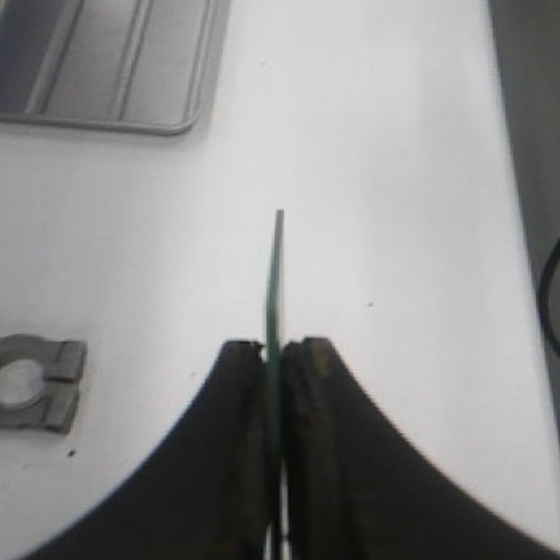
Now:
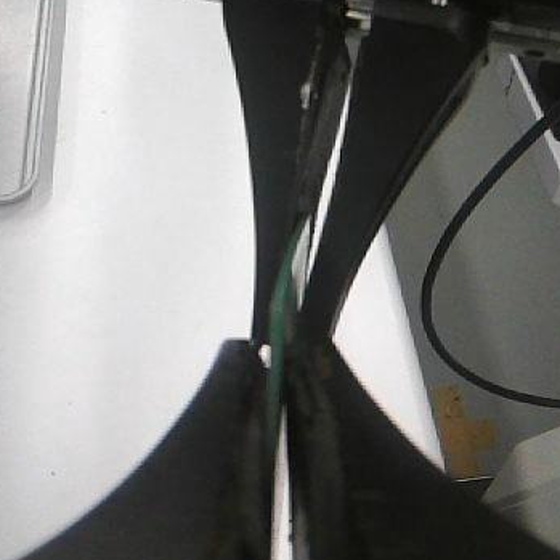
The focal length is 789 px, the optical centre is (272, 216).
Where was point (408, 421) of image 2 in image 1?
[524, 386]
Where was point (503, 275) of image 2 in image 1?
out of view
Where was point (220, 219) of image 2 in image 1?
[361, 176]
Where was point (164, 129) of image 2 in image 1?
[316, 87]
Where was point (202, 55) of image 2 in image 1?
[359, 23]
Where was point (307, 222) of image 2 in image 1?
moved
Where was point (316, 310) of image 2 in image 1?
moved
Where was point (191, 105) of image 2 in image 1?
[344, 68]
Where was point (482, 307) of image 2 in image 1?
out of view
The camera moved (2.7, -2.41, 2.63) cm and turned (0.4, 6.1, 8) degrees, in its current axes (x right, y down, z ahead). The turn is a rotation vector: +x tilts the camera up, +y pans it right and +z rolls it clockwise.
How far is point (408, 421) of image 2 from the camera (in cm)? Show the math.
Match in image 1: (524, 386)
Lens distortion: small
Without the rotation = (524, 386) rotated by (-0.4, -6.1, -8) degrees = (455, 357)
Disparity in y = 357 - 421 = -64 px
Pixels from centre = 357 - 216 = 141 px
Depth = (focal length * move down - pixels from centre * move ahead) / disparity = (789 * (-2.41) - 141 * 2.63) / (-64) = (-1901.49 - 370.83) / (-64) = -2272.32 / (-64) = 35.5 cm
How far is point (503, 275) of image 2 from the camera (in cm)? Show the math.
Match in image 1: out of view, so can't triangulate
Depth ~ 122.5 cm
